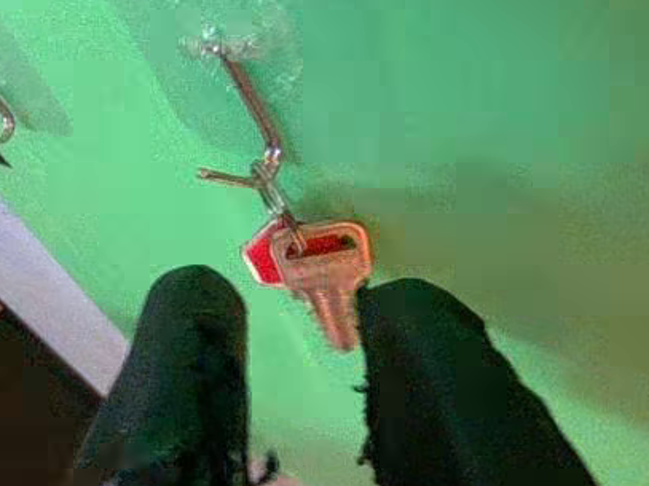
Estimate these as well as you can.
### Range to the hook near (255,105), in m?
0.110

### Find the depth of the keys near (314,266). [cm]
12.5

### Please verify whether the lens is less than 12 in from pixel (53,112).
Yes

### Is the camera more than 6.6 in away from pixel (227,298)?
No

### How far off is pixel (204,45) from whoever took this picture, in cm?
10.9

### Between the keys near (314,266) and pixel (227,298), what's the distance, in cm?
3.5

